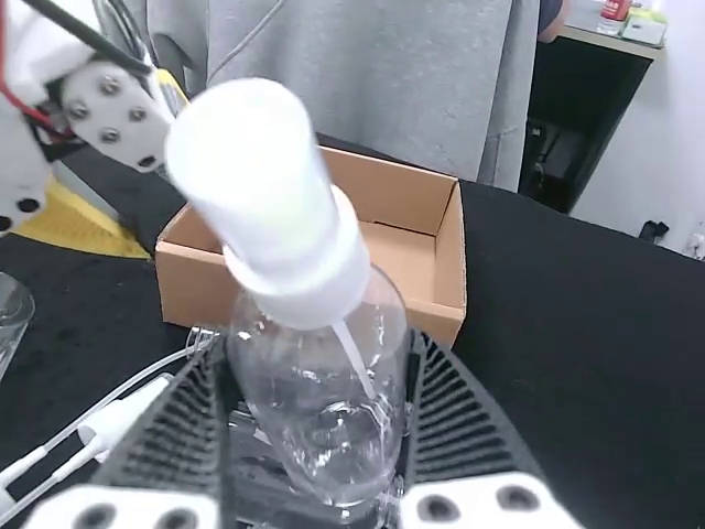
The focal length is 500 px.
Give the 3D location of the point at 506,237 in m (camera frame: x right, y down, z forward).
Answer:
(0.123, -0.017, 0.382)

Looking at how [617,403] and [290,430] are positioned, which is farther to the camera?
[617,403]

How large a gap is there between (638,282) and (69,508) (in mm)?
384

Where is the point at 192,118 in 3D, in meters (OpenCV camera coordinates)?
(-0.021, -0.019, 0.068)

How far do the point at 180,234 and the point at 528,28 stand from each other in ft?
1.584

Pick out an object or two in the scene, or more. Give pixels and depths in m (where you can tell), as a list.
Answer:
- clear bottle [314,419]
- cardboard box [399,259]: 0.348 m

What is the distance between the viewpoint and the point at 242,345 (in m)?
0.107

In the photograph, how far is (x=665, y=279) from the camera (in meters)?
0.370

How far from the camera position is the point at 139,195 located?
0.359 meters

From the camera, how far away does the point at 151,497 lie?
0.240 feet

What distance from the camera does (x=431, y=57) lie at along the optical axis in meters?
0.572

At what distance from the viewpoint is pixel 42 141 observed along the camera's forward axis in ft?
0.427

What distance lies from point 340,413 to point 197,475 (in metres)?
0.038

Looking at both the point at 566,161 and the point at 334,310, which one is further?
the point at 566,161

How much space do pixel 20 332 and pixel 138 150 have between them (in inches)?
6.17

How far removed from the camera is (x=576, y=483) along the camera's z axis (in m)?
0.234

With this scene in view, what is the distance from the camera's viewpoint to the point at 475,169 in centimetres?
61.6

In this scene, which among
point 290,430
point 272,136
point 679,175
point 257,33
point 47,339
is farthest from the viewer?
point 679,175
